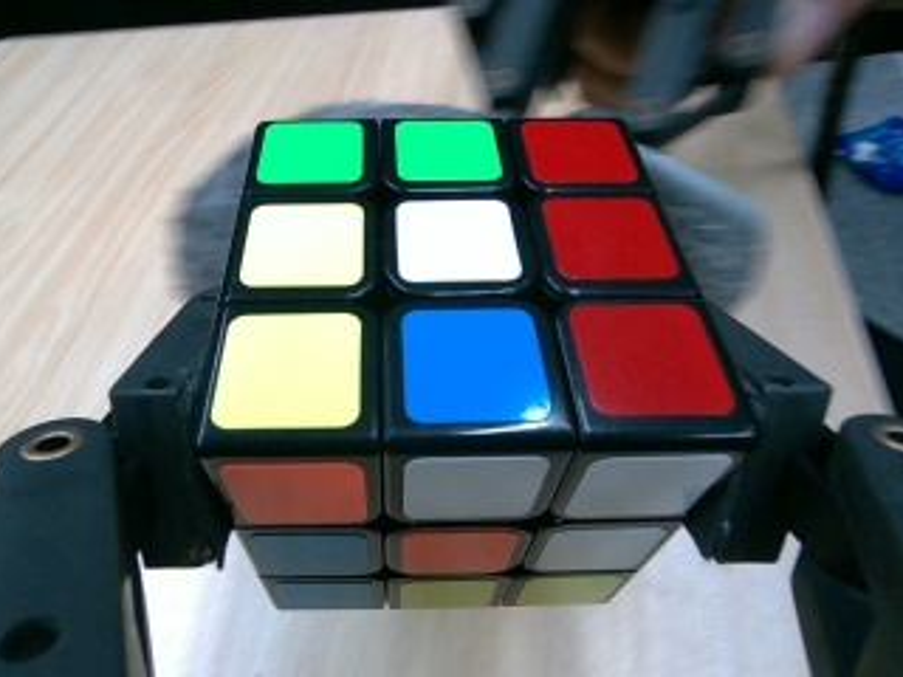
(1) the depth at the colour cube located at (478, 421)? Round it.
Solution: 3 inches.
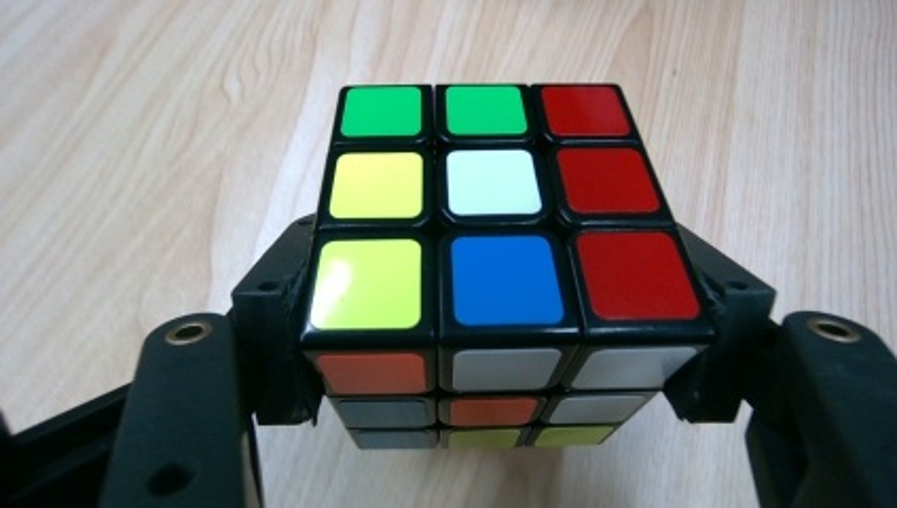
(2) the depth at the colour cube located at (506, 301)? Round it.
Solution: 3 inches.
